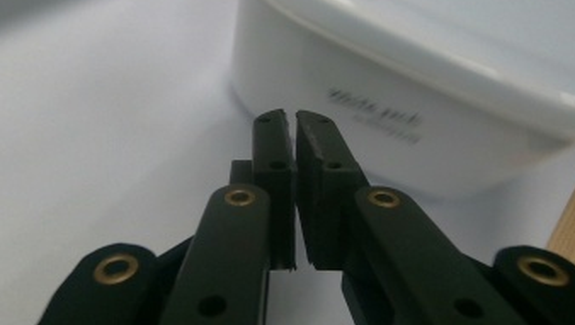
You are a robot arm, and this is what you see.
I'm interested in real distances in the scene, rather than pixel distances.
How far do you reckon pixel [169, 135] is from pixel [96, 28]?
2 inches

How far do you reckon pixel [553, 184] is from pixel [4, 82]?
9 inches

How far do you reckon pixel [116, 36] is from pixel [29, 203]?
3 inches

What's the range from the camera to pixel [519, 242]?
6 inches

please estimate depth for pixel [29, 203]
4 inches

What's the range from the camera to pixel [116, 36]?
6 inches

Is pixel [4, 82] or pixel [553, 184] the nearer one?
Pixel [4, 82]

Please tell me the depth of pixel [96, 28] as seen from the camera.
6 inches

